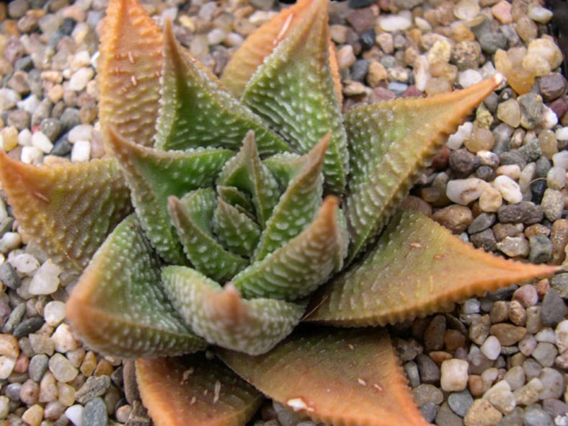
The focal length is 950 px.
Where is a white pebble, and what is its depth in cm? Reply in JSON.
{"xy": [465, 189], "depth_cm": 15.6}
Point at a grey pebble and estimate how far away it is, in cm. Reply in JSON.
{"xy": [552, 308], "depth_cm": 14.3}
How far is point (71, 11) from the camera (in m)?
0.191
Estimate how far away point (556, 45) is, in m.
0.171
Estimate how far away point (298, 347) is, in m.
0.140
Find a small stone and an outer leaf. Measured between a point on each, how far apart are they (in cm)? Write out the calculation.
Small stone: at (507, 333), depth ≈ 14.4 cm
Outer leaf: at (414, 277), depth ≈ 13.3 cm
Offset across the image ≈ 1.8 cm
Depth offset = 14.4 − 13.3 = 1.1 cm
Distance = √(offset across the image² + depth offset²) = √(1.8² + 1.1²) = 2.1 cm
